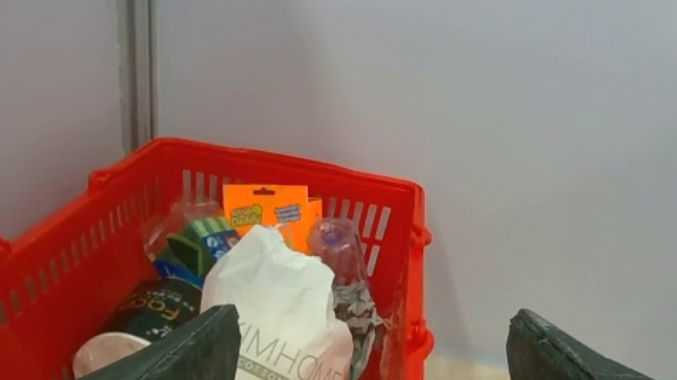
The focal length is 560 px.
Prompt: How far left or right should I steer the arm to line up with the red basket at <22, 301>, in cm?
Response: left: 26.5 cm

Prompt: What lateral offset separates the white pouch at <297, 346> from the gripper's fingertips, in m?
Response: left: 0.052 m

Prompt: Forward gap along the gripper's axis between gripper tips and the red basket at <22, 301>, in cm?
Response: 15.8 cm

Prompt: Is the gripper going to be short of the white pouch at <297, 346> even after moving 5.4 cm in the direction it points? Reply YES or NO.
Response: YES

